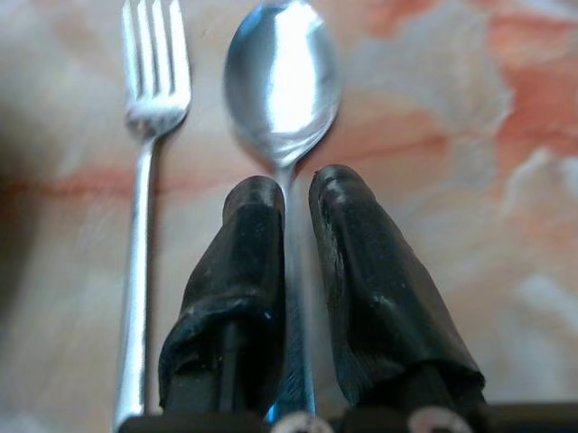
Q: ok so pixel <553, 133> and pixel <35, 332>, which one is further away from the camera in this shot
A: pixel <553, 133>
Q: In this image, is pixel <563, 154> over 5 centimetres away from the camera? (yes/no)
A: yes
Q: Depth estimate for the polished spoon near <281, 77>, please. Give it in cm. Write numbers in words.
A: thirteen centimetres
